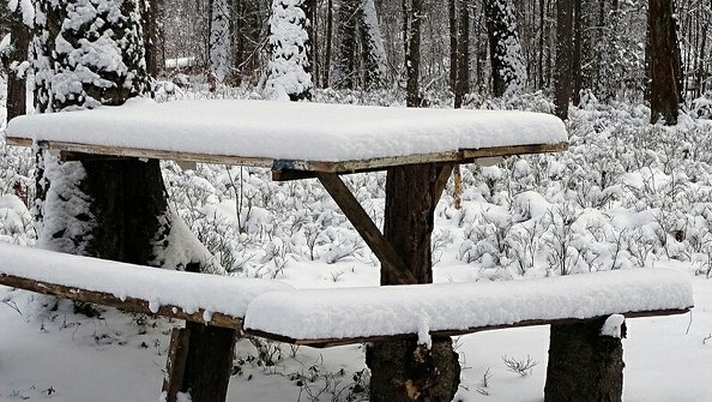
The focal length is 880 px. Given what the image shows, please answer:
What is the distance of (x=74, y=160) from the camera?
5.78m

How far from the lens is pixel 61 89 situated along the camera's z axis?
5855 millimetres

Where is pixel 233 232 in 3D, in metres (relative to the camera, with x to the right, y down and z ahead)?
(-1.11, 0.28, 8.37)

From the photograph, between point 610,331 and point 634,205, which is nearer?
point 610,331

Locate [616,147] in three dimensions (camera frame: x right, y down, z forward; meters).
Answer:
(3.48, -0.71, 11.34)

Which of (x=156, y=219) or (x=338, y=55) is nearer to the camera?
(x=156, y=219)

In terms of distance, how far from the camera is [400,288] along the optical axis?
4001 millimetres

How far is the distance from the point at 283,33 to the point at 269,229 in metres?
5.83

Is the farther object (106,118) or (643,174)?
(643,174)

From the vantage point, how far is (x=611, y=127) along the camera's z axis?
13.7m

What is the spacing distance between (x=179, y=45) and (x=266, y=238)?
129 feet

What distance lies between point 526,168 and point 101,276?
6608 millimetres

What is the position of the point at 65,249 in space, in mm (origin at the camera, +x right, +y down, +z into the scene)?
(-1781, 285, 5807)

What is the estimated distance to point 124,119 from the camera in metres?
4.80

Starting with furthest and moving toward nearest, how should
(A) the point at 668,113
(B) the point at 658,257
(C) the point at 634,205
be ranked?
(A) the point at 668,113 > (C) the point at 634,205 > (B) the point at 658,257

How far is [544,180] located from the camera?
9.71 meters

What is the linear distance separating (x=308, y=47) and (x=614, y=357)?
10.3 m

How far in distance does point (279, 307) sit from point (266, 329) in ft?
0.34

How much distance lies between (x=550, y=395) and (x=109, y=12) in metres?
3.64

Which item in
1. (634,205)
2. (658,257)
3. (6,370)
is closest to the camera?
(6,370)

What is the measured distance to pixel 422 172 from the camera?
15.8 feet

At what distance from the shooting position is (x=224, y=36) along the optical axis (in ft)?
82.5

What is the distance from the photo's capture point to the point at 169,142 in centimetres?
445
